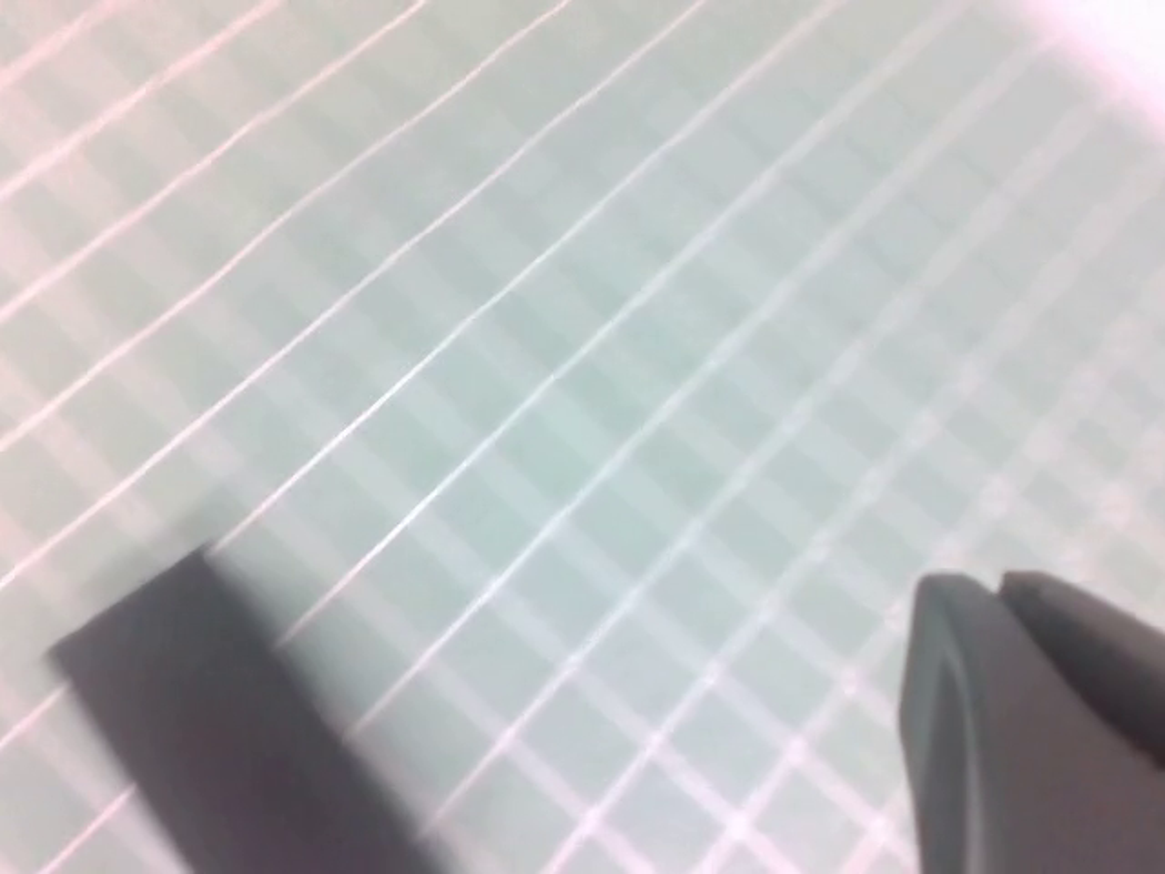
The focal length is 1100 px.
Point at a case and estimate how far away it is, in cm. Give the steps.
Pixel: (202, 729)
Endpoints: (158, 822), (319, 708)
Apparent size = sqrt((319 - 158)^2 + (822 - 708)^2) = 197 px
True size ≈ 7.1 cm
Distance = focal length * true size / apparent size = 1100 * 7.1 / 197 = 39.6 cm
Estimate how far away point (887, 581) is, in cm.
49.6
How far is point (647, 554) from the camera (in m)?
0.49
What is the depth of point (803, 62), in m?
0.58
